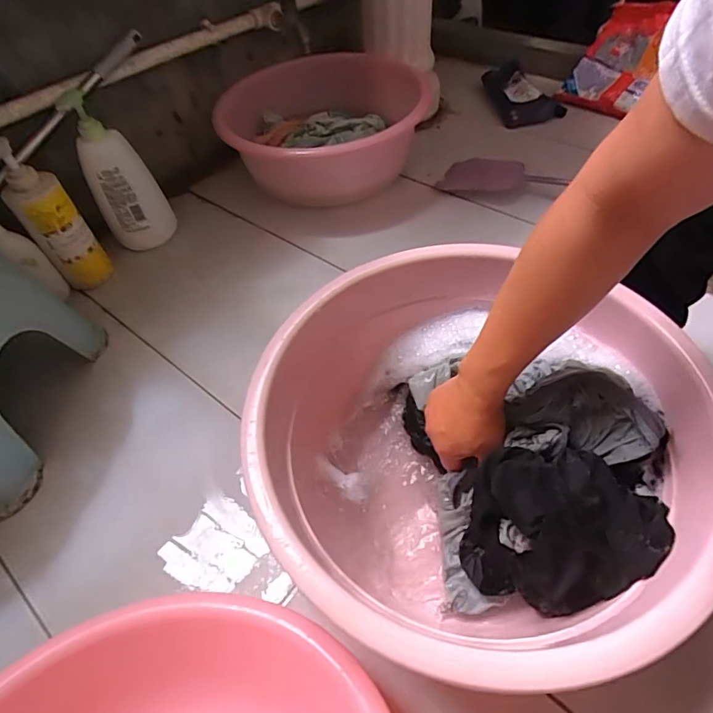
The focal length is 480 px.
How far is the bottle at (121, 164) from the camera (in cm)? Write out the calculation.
Endpoints: (70, 91), (156, 248)
Actual size ~ 30.3 cm
Size in pixels = sqrt((156 - 70)**2 + (248 - 91)**2) = 179 px
Distance = focal length * actual size / size in pixels = 480 * 30.3 / 179 = 81.3 cm
